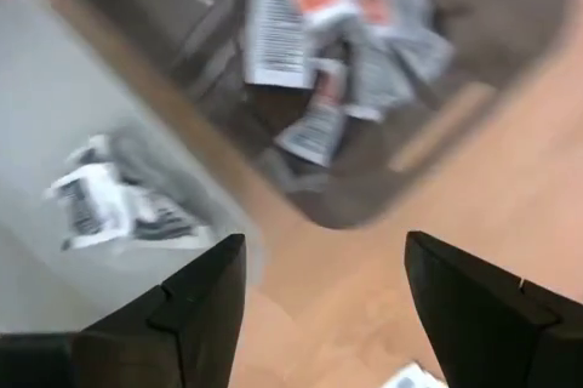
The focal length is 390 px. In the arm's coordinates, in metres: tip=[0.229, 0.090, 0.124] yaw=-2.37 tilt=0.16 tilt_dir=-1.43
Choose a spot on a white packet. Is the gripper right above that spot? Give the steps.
White packet: at (312, 136)
Where the gripper would land: (284, 163)
Error right in the image ≈ 0.016 m
Error up in the image ≈ 0.016 m
Image right, in the arm's axes = (cos(yaw), sin(yaw)) = (cos(-2.37), sin(-2.37)) = (-0.717, -0.697)
Image up, in the arm's axes = (-sin(yaw), cos(yaw)) = (0.697, -0.717)
Move = error right * image right + error up * image up = 0.016 * (-0.717, -0.697) + 0.016 * (0.697, -0.717) = (0.000, -0.023) m
New position = tip + move = (0.229, 0.090) + (0.000, -0.023) = (0.229, 0.067) m
Length of the move = sqrt(0.000^2 + (-0.023)^2) = 0.023 m
Lined up (within 0.02 m)? 0.023 >= 0.02, so no
